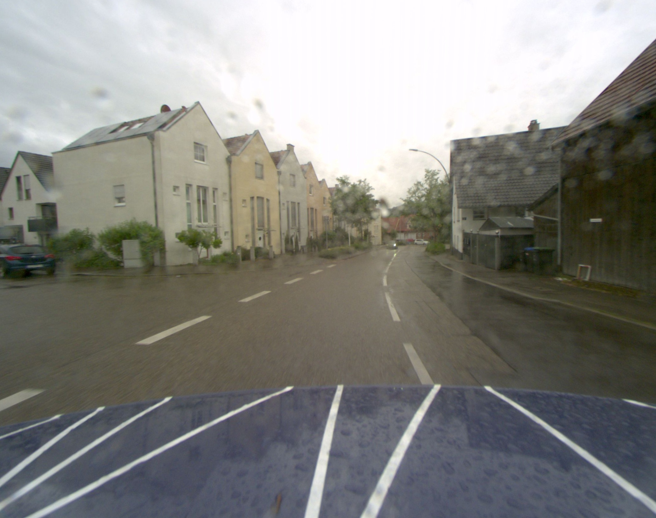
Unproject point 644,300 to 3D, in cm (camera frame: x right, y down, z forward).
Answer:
(798, 104, 692)

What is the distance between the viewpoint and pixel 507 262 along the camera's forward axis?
12.7 meters

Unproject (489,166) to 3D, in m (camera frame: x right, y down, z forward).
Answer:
(11.54, -6.57, 19.55)

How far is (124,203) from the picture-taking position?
17.8m

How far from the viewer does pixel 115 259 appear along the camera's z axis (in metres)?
15.7

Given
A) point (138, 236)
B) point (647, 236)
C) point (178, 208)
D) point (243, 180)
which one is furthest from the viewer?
point (243, 180)

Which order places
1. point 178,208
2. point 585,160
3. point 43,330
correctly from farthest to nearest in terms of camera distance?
1. point 178,208
2. point 585,160
3. point 43,330

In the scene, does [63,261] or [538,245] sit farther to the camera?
[63,261]

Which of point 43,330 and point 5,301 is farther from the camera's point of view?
point 5,301

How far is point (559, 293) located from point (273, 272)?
38.0ft

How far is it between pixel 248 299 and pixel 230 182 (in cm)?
1473

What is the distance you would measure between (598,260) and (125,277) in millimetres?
17869

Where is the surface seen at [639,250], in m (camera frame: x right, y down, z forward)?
(8.43, -0.23, 7.35)

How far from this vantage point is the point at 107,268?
51.6ft

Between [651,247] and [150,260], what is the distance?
1972 cm

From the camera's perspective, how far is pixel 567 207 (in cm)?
1005

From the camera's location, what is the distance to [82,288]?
11166mm

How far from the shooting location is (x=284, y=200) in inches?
1033

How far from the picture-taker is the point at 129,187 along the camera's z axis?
17071mm

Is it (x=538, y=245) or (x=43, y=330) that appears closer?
(x=43, y=330)

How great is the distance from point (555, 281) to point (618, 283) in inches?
83.2

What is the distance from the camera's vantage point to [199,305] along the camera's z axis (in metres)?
7.88

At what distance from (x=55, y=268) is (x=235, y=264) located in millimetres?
8034
